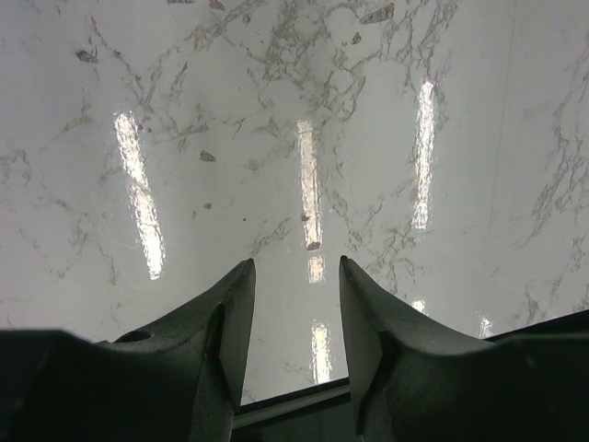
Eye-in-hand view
Input: What's the depth of point (104, 163) in this frame, in centimetres?
Output: It's roughly 22.2 centimetres from the lens.
Input: So is point (390, 275) further from the camera than 22 centimetres, would you say?
Output: Yes
Input: Point (294, 389) is how far from the camera, in centimetres?
Output: 32.3 centimetres, roughly.
Input: Length of the straight line joining point (383, 384) and point (373, 98), in centimetres?
Output: Estimated: 22.4 centimetres.
